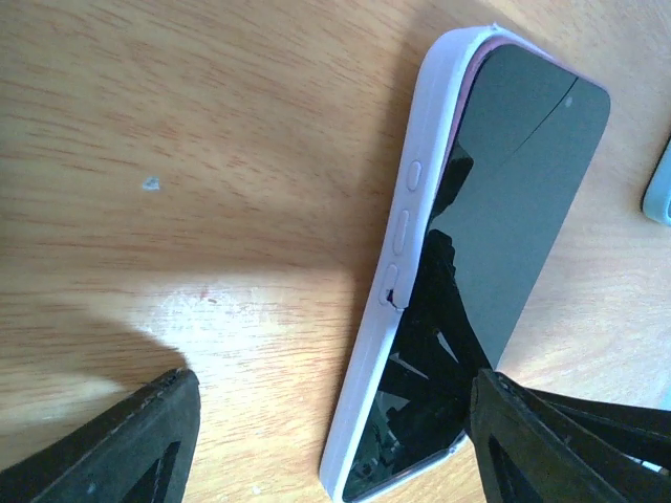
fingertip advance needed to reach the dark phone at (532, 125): 4.3 cm
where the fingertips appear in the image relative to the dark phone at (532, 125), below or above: below
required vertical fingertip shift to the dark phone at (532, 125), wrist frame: 5.4 cm up
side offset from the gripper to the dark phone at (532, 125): 5.3 cm to the right
